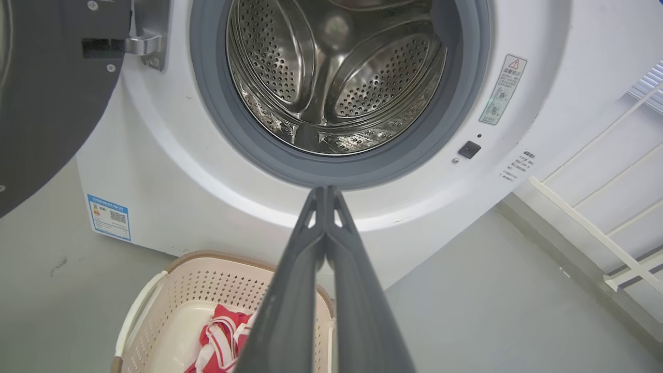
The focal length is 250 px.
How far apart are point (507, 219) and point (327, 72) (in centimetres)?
131.7

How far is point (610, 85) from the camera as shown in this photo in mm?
269

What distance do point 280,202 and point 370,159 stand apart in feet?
0.541

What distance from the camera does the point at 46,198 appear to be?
0.495m

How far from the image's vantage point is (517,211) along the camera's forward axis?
1.549 meters

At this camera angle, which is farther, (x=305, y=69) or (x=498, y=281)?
(x=498, y=281)

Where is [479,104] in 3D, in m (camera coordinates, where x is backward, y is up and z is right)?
(-0.313, 0.092, 0.185)

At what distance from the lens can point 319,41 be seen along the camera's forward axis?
683mm

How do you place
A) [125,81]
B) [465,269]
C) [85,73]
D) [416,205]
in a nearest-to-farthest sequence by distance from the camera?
[85,73] < [125,81] < [416,205] < [465,269]

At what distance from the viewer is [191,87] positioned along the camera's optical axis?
0.315 metres

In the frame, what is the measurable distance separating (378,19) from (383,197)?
0.495m

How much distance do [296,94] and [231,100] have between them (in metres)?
0.431

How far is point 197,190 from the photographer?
394 mm

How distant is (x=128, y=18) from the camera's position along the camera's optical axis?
0.745 feet

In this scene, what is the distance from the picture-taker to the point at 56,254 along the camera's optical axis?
44.4 cm

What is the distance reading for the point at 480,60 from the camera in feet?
0.919

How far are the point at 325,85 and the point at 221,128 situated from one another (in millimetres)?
484

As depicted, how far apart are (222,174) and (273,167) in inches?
3.30

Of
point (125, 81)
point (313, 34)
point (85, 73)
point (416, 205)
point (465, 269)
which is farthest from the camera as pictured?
point (465, 269)

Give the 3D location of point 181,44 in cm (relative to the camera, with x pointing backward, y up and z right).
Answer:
(-28.5, 15.3, -17.1)

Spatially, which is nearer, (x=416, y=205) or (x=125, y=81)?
(x=125, y=81)

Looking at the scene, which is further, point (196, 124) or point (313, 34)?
point (313, 34)

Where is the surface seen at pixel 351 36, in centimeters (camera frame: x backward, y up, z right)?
(-67.5, 38.0, 5.6)
